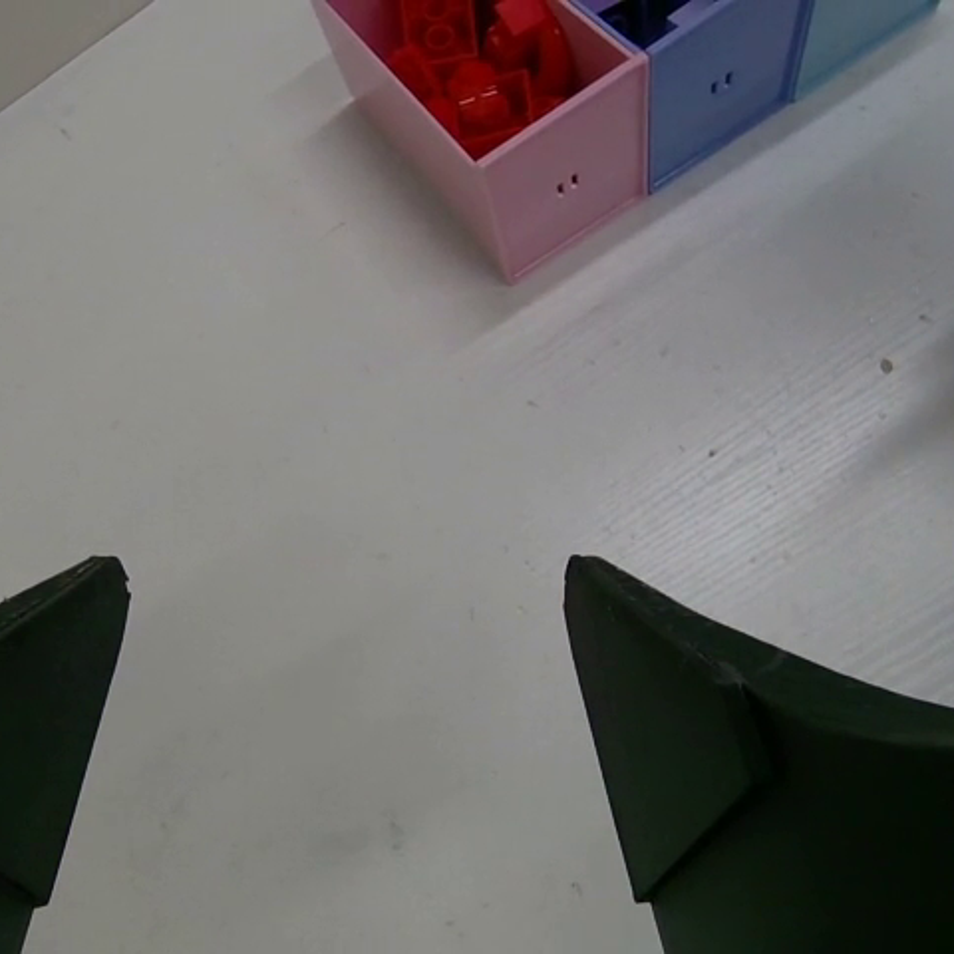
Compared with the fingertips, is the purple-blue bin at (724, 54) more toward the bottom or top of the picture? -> Top.
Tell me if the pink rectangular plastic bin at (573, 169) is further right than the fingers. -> Yep.
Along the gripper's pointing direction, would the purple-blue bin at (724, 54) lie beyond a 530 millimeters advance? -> Nope.
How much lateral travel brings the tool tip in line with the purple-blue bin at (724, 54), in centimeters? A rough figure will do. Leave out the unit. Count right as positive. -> +15
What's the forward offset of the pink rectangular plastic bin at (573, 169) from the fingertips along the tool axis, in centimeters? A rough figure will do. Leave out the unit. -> 22
